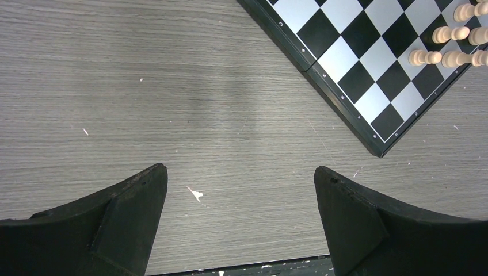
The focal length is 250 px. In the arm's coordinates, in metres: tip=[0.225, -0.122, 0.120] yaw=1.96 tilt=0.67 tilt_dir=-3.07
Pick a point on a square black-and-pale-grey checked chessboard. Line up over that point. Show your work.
Square black-and-pale-grey checked chessboard: pixel (348, 40)
Going straight down, the gripper lands at: (215, 133)
Gap right in the image ≈ 0.127 m
Gap up in the image ≈ 0.090 m
Image right, in the arm's axes = (cos(yaw), sin(yaw)) = (cos(1.96), sin(1.96)) = (-0.379, 0.925)
Image up, in the arm's axes = (-sin(yaw), cos(yaw)) = (-0.925, -0.379)
Move = gap right · image right + gap up · image up = 0.127 · (-0.379, 0.925) + 0.090 · (-0.925, -0.379) = (-0.131, 0.083) m
New position = tip + move = (0.225, -0.122) + (-0.131, 0.083) = (0.094, -0.039) m
Length of the move = √((-0.131)² + 0.083²) = 0.155 m
Lined up before moving (within 0.02 m)? 0.155 ≥ 0.02, so no
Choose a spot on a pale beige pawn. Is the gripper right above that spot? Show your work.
Pale beige pawn: pixel (444, 33)
Going straight down, the gripper lands at: (215, 133)
Gap right in the image ≈ 0.227 m
Gap up in the image ≈ 0.098 m
Image right, in the arm's axes = (cos(yaw), sin(yaw)) = (cos(1.96), sin(1.96)) = (-0.379, 0.925)
Image up, in the arm's axes = (-sin(yaw), cos(yaw)) = (-0.925, -0.379)
Move = gap right · image right + gap up · image up = 0.227 · (-0.379, 0.925) + 0.098 · (-0.925, -0.379) = (-0.177, 0.173) m
New position = tip + move = (0.225, -0.122) + (-0.177, 0.173) = (0.048, 0.051) m
Length of the move = √((-0.177)² + 0.173²) = 0.248 m
Lined up (within 0.02 m)? 0.248 ≥ 0.02, so no
